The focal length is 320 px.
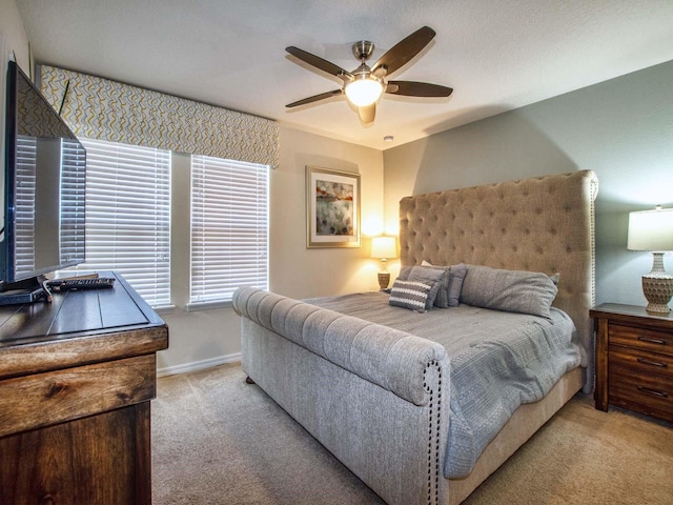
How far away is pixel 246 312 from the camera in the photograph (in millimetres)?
2531

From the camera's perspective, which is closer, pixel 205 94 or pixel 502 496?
pixel 502 496

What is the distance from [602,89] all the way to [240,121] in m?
3.22

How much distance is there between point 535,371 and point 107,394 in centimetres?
206

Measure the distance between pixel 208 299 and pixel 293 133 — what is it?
2068mm

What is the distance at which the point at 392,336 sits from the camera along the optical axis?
1381mm

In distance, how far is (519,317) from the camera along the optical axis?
2.33 m

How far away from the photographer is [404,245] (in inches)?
158

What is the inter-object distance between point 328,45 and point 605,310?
271 centimetres

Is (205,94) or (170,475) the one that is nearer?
(170,475)

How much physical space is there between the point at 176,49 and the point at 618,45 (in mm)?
3014

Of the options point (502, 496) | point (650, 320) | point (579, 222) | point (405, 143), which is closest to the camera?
point (502, 496)

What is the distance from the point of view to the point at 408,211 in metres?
3.95

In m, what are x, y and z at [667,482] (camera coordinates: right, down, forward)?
(1.69, 1.17, 1.65)

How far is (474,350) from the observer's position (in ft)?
5.34

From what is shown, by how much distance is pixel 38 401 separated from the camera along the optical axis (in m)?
0.59

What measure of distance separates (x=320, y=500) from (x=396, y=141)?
3823mm

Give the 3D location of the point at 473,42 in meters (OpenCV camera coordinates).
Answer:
(0.91, -1.40, 2.15)

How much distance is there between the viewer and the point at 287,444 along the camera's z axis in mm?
1975

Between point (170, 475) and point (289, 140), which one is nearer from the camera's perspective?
point (170, 475)

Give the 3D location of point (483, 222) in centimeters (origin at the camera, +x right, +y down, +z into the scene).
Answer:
(147, -30, 323)

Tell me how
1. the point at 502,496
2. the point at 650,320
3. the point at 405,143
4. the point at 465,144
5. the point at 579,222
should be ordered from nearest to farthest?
the point at 502,496 < the point at 650,320 < the point at 579,222 < the point at 465,144 < the point at 405,143

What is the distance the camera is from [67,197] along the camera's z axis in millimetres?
1327
